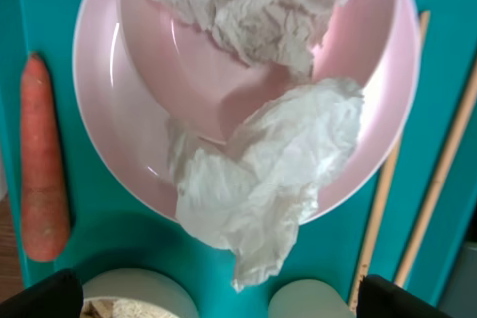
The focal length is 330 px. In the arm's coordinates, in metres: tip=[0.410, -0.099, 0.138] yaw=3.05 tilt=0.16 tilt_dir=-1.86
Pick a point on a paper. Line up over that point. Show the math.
Paper: pixel (250, 185)
Going straight down, the gripper lands at: (214, 210)
Error right in the image ≈ 0.015 m
Error up in the image ≈ 0.013 m
Image right, in the arm's axes = (cos(yaw), sin(yaw)) = (cos(3.05), sin(3.05)) = (-0.996, 0.091)
Image up, in the arm's axes = (-sin(yaw), cos(yaw)) = (-0.091, -0.996)
Move = error right · image right + error up · image up = 0.015 · (-0.996, 0.091) + 0.013 · (-0.091, -0.996) = (-0.016, -0.012) m
Goal = tip + move = (0.410, -0.099) + (-0.016, -0.012) = (0.394, -0.111) m
Length of the move = √((-0.016)² + (-0.012)²) = 0.02000 m
Lined up to begin with (within 0.02 m)? 0.02000 ≥ 0.02, so no
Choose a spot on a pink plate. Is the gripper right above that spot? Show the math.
Pink plate: pixel (125, 117)
Going straight down, the gripper lands at: (214, 210)
Error right in the image ≈ -0.054 m
Error up in the image ≈ 0.033 m
Image right, in the arm's axes = (cos(yaw), sin(yaw)) = (cos(3.05), sin(3.05)) = (-0.996, 0.091)
Image up, in the arm's axes = (-sin(yaw), cos(yaw)) = (-0.091, -0.996)
Move = error right · image right + error up · image up = -0.054 · (-0.996, 0.091) + 0.033 · (-0.091, -0.996) = (0.051, -0.038) m
Goal = tip + move = (0.410, -0.099) + (0.051, -0.038) = (0.461, -0.137) m
Length of the move = √(0.051² + (-0.038)²) = 0.064 m
Lined up (within 0.02 m)? 0.064 ≥ 0.02, so no
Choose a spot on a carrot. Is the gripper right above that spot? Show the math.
Carrot: pixel (45, 209)
Going straight down, the gripper lands at: (214, 210)
Error right in the image ≈ -0.104 m
Error up in the image ≈ -0.023 m
Image right, in the arm's axes = (cos(yaw), sin(yaw)) = (cos(3.05), sin(3.05)) = (-0.996, 0.091)
Image up, in the arm's axes = (-sin(yaw), cos(yaw)) = (-0.091, -0.996)
Move = error right · image right + error up · image up = -0.104 · (-0.996, 0.091) + (-0.023) · (-0.091, -0.996) = (0.106, 0.013) m
Goal = tip + move = (0.410, -0.099) + (0.106, 0.013) = (0.516, -0.086) m
Length of the move = √(0.106² + 0.013²) = 0.107 m
Lined up (within 0.02 m)? 0.107 ≥ 0.02, so no
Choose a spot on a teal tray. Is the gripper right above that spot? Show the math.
Teal tray: pixel (123, 236)
Going straight down, the gripper lands at: (214, 210)
Error right in the image ≈ -0.065 m
Error up in the image ≈ -0.055 m
Image right, in the arm's axes = (cos(yaw), sin(yaw)) = (cos(3.05), sin(3.05)) = (-0.996, 0.091)
Image up, in the arm's axes = (-sin(yaw), cos(yaw)) = (-0.091, -0.996)
Move = error right · image right + error up · image up = -0.065 · (-0.996, 0.091) + (-0.055) · (-0.091, -0.996) = (0.070, 0.049) m
Goal = tip + move = (0.410, -0.099) + (0.070, 0.049) = (0.480, -0.050) m
Length of the move = √(0.070² + 0.049²) = 0.085 m
Lined up (within 0.02 m)? 0.085 ≥ 0.02, so no
